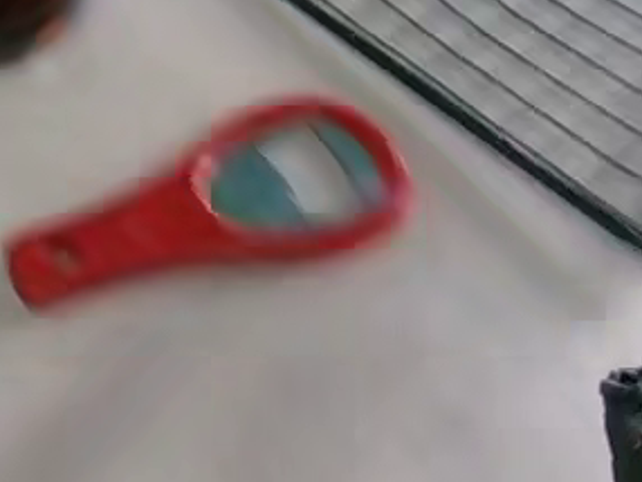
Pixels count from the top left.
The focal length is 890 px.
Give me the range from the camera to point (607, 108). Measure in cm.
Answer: 22.3 centimeters.
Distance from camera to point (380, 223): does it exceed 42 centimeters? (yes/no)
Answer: no
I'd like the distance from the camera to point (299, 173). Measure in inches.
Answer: That's 7.7 inches.
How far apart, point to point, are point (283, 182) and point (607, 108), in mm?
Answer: They're about 83 millimeters apart.
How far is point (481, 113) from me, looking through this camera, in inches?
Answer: Its depth is about 8.6 inches.
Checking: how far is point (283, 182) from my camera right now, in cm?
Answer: 19.3 centimeters.
